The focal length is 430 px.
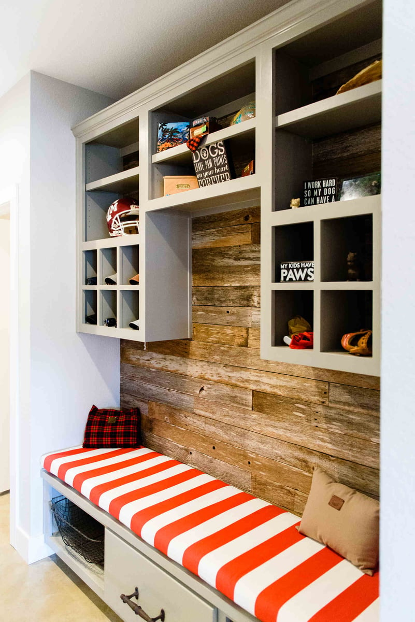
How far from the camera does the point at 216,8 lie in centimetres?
181

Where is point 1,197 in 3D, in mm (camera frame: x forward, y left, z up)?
(2654, 1260, 695)

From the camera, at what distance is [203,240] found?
2211 mm

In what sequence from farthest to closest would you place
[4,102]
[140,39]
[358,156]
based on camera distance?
[4,102] → [140,39] → [358,156]

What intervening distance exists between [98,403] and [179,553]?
4.52 ft

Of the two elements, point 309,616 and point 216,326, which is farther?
point 216,326

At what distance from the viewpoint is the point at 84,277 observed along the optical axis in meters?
2.58

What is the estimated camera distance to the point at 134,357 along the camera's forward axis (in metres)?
2.71

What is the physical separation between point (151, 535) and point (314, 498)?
2.06 feet

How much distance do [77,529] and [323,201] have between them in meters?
2.04

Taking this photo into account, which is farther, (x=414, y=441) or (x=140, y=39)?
(x=140, y=39)

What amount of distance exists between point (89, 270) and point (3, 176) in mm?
808

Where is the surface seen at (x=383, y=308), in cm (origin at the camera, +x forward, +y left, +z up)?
(54, -22, 0)

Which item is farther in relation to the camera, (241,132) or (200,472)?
(200,472)

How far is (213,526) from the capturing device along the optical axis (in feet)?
5.43

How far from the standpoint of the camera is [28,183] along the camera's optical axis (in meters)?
2.42

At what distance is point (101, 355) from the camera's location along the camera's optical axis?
2738 mm

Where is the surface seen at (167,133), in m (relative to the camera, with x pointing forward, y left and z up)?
(2.03, 0.19, 0.83)

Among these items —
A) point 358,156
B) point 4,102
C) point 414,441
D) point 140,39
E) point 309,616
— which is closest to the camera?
point 414,441

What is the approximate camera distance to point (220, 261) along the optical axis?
2.12 metres

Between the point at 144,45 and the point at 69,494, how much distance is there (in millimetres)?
2229

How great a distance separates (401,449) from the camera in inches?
20.4

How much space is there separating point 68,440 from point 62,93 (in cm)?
204
